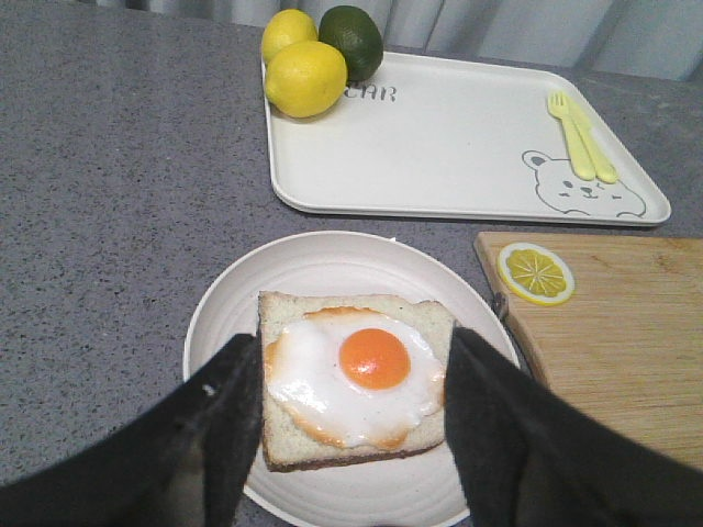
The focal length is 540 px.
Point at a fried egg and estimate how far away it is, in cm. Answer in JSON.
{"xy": [357, 378], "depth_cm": 30.4}
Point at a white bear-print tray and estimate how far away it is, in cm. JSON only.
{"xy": [437, 137], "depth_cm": 53.9}
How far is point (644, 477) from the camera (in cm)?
6.6
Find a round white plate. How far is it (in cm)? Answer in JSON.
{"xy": [413, 491], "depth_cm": 28.9}
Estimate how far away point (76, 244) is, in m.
0.361
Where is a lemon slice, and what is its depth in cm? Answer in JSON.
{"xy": [533, 271], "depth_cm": 40.3}
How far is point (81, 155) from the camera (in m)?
0.422
